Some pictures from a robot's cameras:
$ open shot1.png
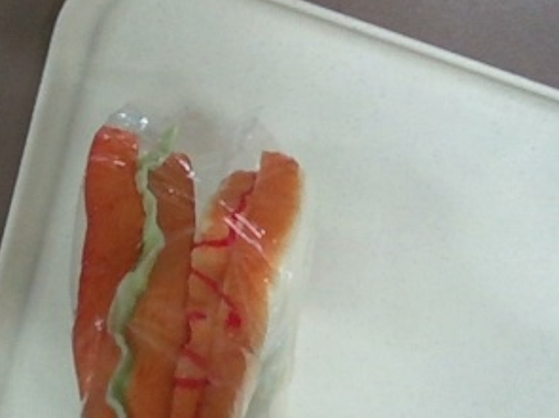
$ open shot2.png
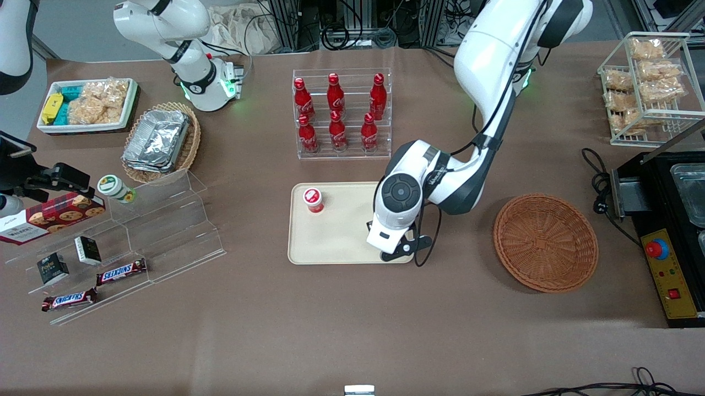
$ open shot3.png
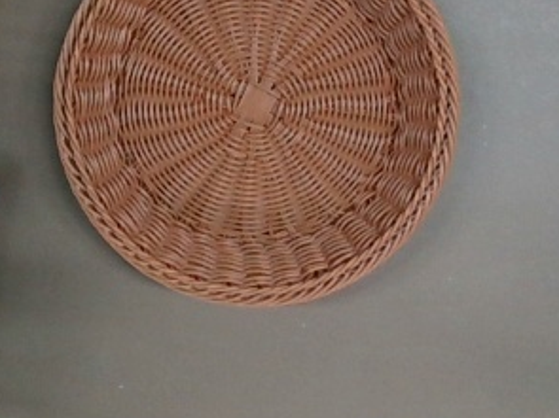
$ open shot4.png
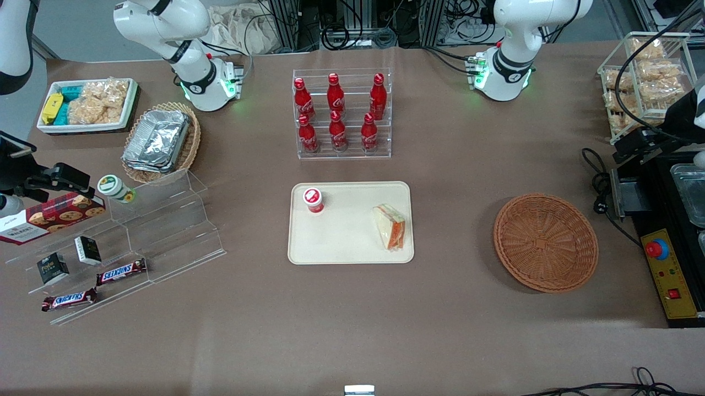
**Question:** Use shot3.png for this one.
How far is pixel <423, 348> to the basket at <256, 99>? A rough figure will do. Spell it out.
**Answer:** ten inches

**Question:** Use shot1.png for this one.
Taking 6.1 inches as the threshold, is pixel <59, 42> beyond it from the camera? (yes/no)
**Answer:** yes

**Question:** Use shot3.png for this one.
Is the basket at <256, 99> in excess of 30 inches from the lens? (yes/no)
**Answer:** no

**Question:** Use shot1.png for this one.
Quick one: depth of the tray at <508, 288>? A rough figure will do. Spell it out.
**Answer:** eleven inches

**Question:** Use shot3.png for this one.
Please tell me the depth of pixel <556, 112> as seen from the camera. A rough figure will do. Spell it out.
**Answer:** twenty-three inches

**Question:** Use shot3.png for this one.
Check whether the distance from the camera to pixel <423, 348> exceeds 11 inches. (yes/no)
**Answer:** yes

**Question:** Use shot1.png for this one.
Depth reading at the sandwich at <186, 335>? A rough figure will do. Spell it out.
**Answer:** six inches

